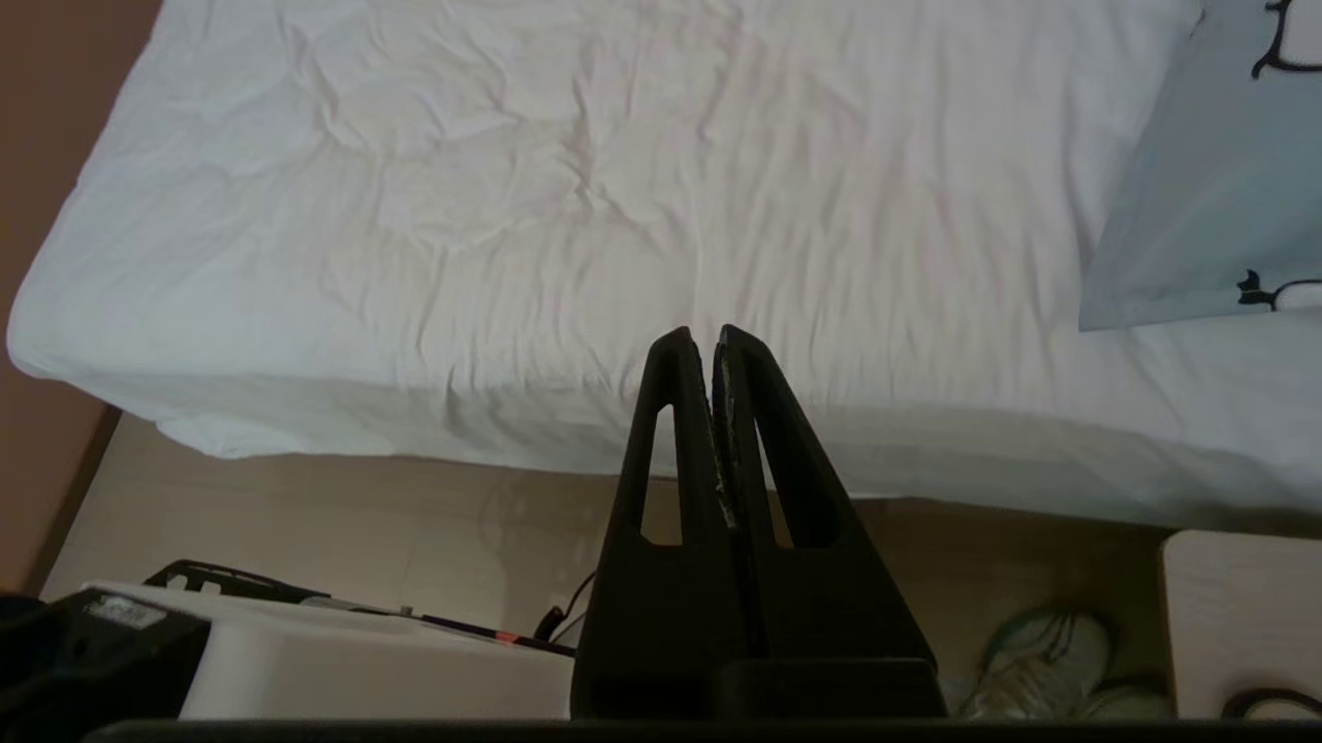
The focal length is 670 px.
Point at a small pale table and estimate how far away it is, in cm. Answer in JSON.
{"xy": [1238, 620], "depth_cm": 41.5}
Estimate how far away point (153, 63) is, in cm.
120.8
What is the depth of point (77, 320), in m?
1.000
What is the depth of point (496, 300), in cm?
66.8
